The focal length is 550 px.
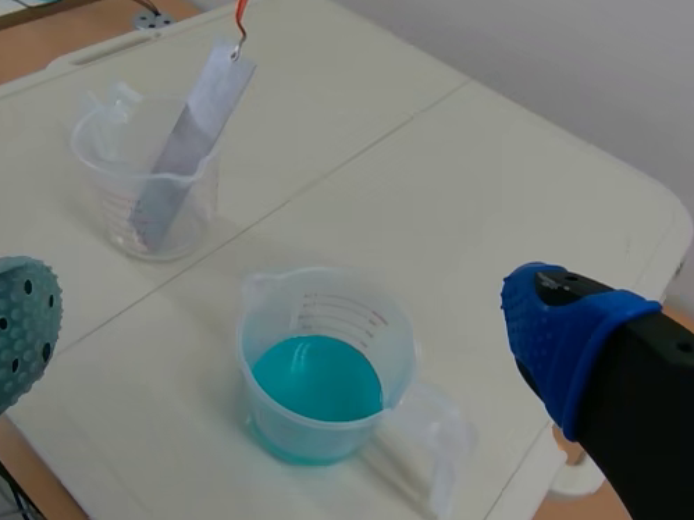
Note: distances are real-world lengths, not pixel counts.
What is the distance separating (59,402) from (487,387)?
27.7 cm

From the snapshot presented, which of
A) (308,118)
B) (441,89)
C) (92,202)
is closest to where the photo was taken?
(92,202)

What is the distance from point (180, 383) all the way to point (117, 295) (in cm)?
8.2

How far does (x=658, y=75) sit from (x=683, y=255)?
0.809ft

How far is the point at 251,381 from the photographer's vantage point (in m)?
0.27

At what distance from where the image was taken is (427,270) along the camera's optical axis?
434 mm

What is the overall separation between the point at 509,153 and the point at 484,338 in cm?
22.5

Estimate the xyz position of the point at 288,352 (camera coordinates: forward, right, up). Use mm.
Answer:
(334, -36, -57)

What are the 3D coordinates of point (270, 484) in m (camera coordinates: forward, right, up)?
(0.312, -0.044, -0.130)

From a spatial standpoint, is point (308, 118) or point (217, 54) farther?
point (308, 118)

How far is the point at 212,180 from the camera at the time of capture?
0.36m

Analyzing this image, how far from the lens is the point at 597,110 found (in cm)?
69.4

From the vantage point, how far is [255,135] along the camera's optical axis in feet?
1.63

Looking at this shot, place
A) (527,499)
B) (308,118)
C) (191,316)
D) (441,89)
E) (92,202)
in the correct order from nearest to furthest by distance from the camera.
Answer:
(527,499), (191,316), (92,202), (308,118), (441,89)

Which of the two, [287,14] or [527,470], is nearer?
[527,470]

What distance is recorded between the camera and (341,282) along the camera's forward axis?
310 millimetres

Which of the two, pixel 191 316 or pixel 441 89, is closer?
pixel 191 316

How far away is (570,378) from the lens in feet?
0.31

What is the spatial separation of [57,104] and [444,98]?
379mm

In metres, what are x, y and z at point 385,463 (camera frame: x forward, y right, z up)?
(0.331, 0.024, -0.125)

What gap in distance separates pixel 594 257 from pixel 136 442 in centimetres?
39.2

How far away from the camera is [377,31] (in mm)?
651

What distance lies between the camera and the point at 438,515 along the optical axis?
318 millimetres
